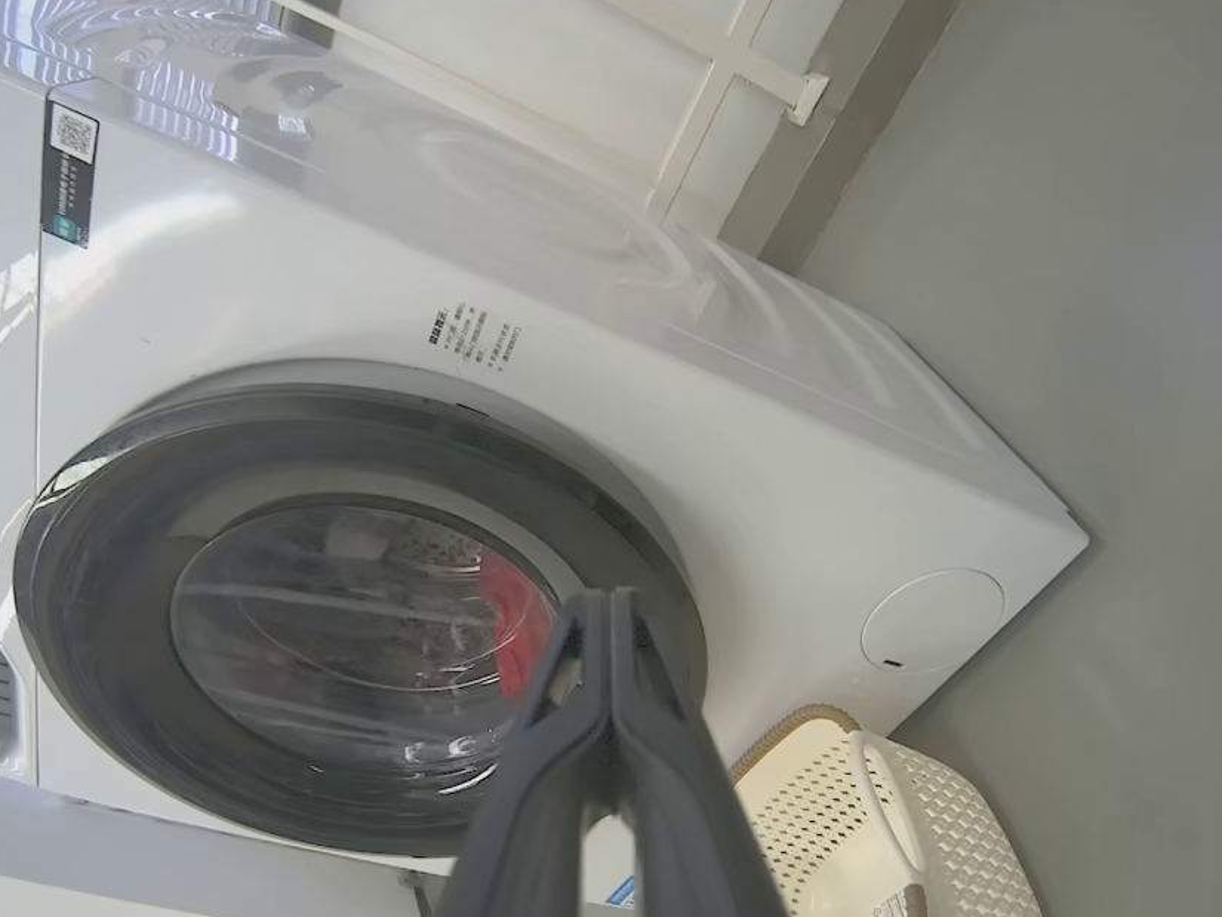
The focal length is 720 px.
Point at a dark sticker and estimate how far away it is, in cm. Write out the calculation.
Pixel: (70, 151)
Edges: (62, 239), (73, 110)
Span in the image = √((73 - 62)² + (239 - 110)²) = 129 px
True span ≈ 6.3 cm
Depth = focal length · true span / span in the image = 720 · 6.3 / 129 = 35.2 cm
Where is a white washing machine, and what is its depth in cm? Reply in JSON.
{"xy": [307, 393], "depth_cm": 36.5}
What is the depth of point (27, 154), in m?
0.340
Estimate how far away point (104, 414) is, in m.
0.413
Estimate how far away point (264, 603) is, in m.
0.548
